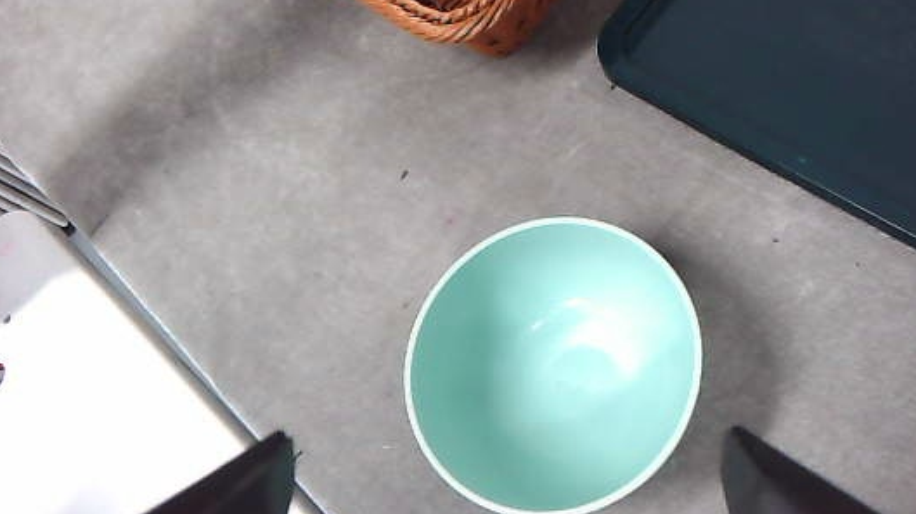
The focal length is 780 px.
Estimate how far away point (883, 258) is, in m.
0.33
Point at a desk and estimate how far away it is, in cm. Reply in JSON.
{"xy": [250, 149], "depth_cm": 47.5}
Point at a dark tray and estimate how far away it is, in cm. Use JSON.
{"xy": [838, 47], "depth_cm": 36.6}
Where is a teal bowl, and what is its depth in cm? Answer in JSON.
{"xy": [556, 367], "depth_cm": 35.4}
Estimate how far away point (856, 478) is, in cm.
30.0
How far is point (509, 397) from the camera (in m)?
0.35
